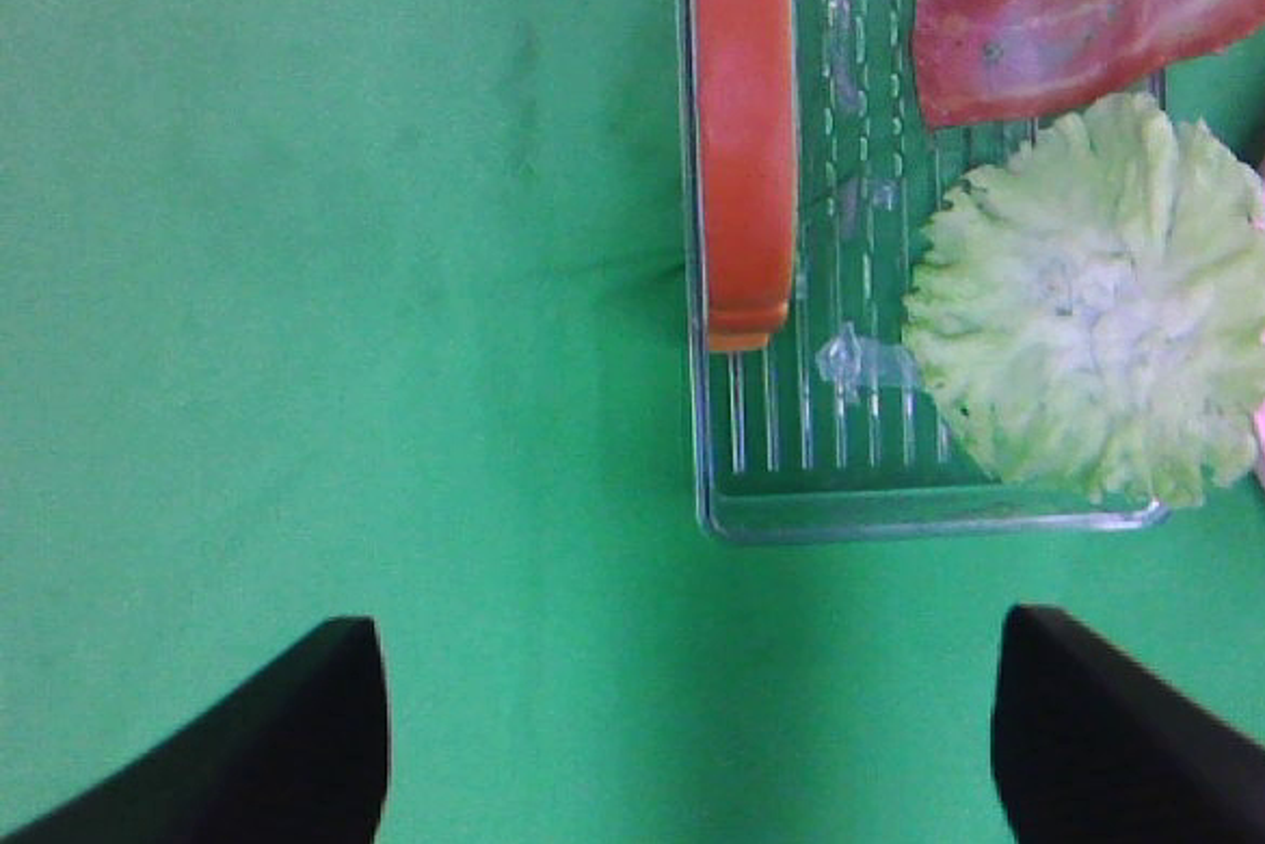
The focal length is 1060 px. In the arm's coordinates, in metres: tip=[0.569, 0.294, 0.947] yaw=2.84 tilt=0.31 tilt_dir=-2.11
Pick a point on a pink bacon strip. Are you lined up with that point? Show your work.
Pink bacon strip: pixel (1006, 48)
Going straight down, the gripper lands at: (622, 462)
Offset right in the picture: about 0.117 m
Offset up in the picture: about 0.131 m
Picture right, in the arm's axes = (cos(yaw), sin(yaw)) = (cos(2.84), sin(2.84)) = (-0.955, 0.297)
Picture up, in the arm's axes = (-sin(yaw), cos(yaw)) = (-0.297, -0.955)
Move = offset right * picture right + offset up * picture up = 0.117 * (-0.955, 0.297) + 0.131 * (-0.297, -0.955) = (-0.151, -0.090) m
Target = tip + move = (0.569, 0.294) + (-0.151, -0.090) = (0.418, 0.204) m
Length of the move = sqrt((-0.151)^2 + (-0.090)^2) = 0.176 m
Lined up (within 0.02 m)? 0.176 >= 0.02, so no
